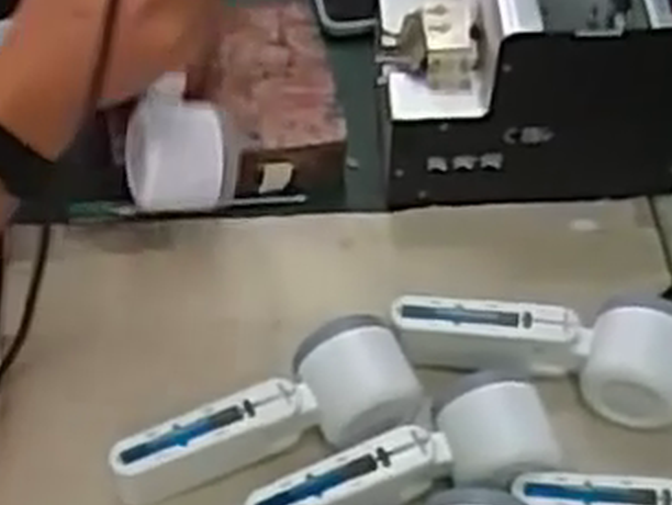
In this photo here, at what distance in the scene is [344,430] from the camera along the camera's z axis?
0.671 m

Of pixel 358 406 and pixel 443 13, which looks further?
pixel 443 13

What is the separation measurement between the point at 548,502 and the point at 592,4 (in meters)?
0.282

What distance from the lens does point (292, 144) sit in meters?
0.782

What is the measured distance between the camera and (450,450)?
2.170 feet

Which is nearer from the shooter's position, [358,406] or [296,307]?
[358,406]

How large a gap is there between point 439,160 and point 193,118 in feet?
0.488

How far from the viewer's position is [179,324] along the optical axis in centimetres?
74.1

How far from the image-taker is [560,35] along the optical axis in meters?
0.695

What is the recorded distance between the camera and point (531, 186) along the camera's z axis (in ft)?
2.577

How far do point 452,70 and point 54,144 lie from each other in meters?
0.243

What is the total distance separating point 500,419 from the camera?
657 mm

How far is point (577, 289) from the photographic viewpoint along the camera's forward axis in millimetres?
757

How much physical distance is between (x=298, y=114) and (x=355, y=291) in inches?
4.64

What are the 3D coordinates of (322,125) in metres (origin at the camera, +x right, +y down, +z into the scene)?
(-0.009, -0.078, 0.787)

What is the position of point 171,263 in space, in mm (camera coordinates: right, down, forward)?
(-99, 7, 765)

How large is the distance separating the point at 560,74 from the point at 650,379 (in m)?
0.174

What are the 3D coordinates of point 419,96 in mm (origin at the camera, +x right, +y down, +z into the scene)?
(48, -91, 750)

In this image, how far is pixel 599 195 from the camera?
79.7 centimetres

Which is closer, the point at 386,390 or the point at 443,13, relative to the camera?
the point at 386,390

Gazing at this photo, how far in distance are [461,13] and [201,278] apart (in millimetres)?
218
